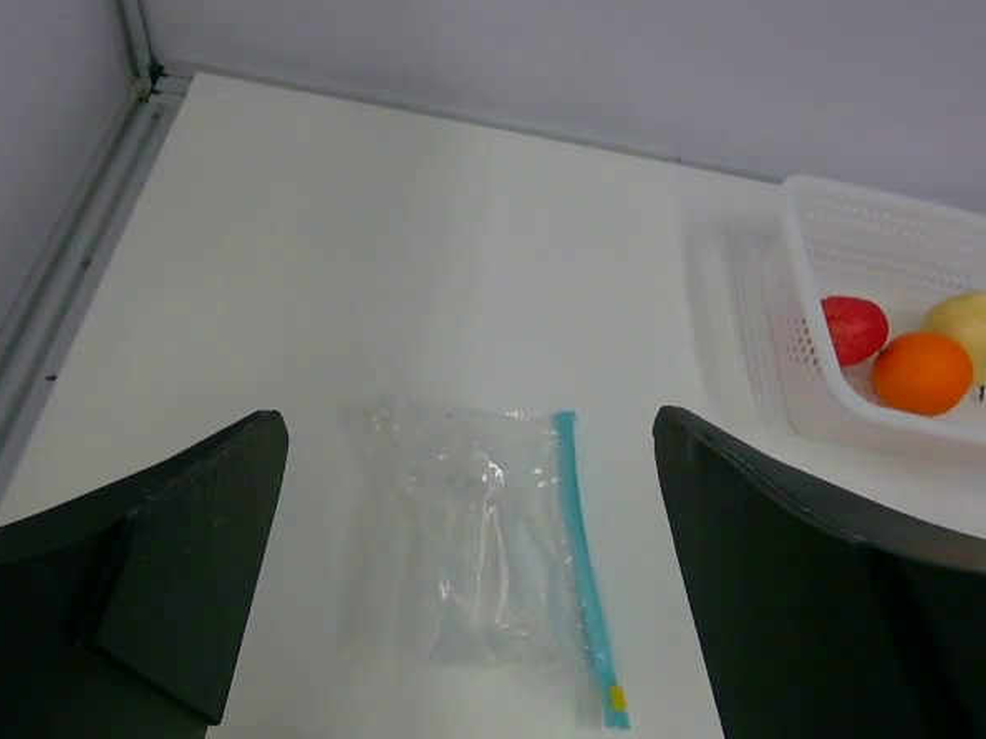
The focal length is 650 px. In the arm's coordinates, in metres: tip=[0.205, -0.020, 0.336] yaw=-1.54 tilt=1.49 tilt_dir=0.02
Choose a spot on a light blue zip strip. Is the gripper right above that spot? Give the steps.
Light blue zip strip: pixel (615, 713)
Where the gripper would land: (369, 664)
Offset right in the image ≈ 0.162 m
Offset up in the image ≈ -0.023 m
Image right, in the arm's axes = (cos(yaw), sin(yaw)) = (cos(-1.54), sin(-1.54)) = (0.031, -1.000)
Image up, in the arm's axes = (-sin(yaw), cos(yaw)) = (1.000, 0.031)
Move = offset right · image right + offset up · image up = 0.162 · (0.031, -1.000) + (-0.023) · (1.000, 0.031) = (-0.018, -0.163) m
Target = tip + move = (0.205, -0.020) + (-0.018, -0.163) = (0.187, -0.183) m
Distance to move = √((-0.018)² + (-0.163)²) = 0.164 m
Lined up (within 0.02 m)? 0.164 ≥ 0.02, so no
